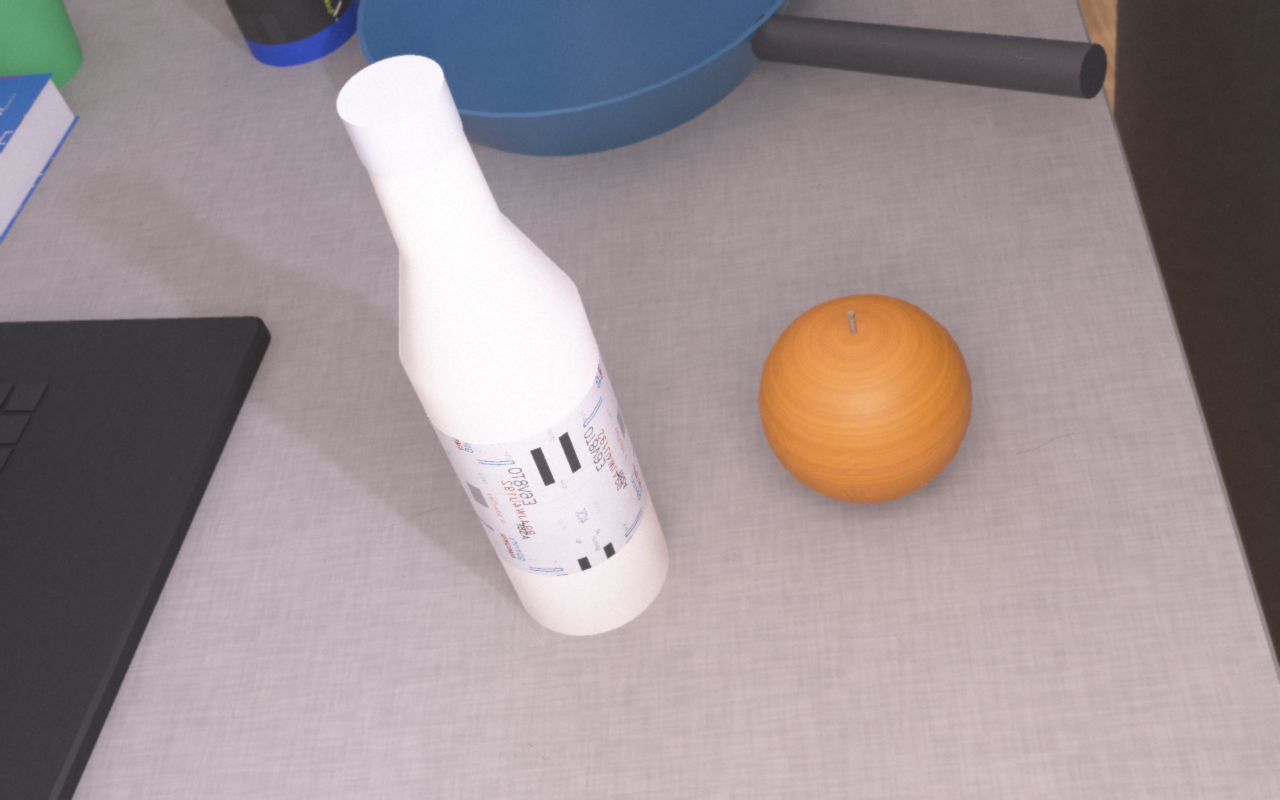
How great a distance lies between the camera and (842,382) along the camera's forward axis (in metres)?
0.515

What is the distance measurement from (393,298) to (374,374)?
1.86 inches

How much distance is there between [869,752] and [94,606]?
31.4 centimetres

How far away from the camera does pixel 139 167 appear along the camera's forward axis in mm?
809

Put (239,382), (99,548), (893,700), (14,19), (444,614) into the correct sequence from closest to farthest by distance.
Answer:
(893,700), (444,614), (99,548), (239,382), (14,19)

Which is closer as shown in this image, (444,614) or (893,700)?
(893,700)

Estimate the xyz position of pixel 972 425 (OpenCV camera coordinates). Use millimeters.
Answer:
(129, 10, 576)

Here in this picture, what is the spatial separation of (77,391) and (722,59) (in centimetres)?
33.5

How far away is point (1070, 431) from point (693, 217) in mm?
209

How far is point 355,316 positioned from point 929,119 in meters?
0.284

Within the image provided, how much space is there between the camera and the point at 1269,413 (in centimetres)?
124.5

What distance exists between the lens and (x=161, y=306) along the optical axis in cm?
72.8

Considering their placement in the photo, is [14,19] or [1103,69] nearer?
[1103,69]

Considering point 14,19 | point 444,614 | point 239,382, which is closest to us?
point 444,614

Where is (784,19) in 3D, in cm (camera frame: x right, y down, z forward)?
(6.7, -17.7, 69.3)

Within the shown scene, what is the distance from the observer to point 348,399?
659mm

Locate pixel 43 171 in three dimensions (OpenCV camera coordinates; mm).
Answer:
(-331, -127, 825)

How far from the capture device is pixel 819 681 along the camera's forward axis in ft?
1.701

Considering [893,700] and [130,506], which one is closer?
[893,700]

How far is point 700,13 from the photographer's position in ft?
2.569

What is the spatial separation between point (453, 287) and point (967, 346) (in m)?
0.253

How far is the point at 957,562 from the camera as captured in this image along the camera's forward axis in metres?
0.538

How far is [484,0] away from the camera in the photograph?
0.835 m
